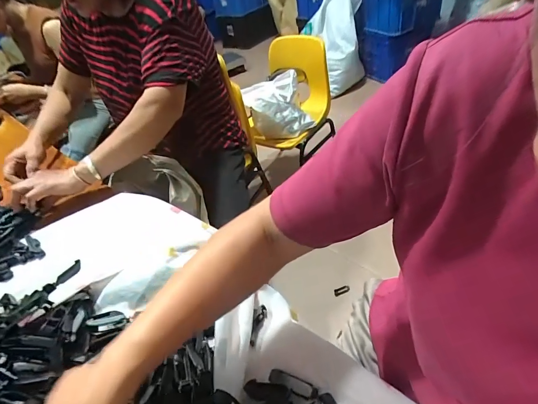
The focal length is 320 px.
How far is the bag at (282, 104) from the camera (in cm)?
125.8
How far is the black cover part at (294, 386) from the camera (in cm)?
36.3
